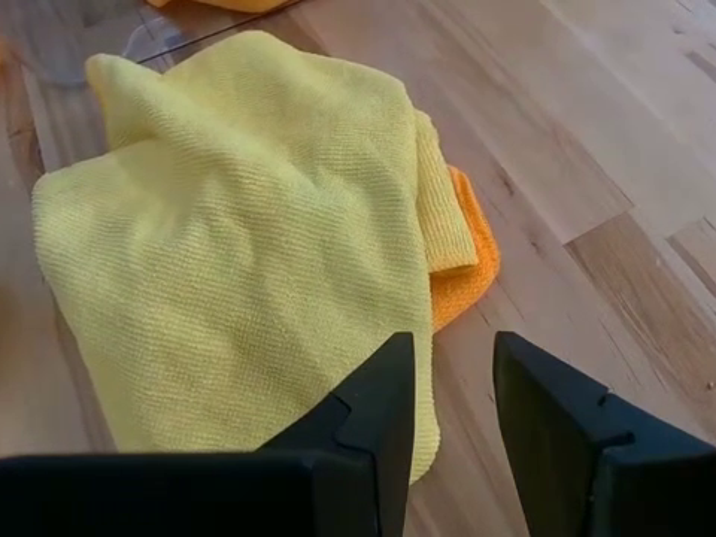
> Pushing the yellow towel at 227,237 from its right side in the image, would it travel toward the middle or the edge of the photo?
the edge
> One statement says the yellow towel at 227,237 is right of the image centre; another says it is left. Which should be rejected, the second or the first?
the first
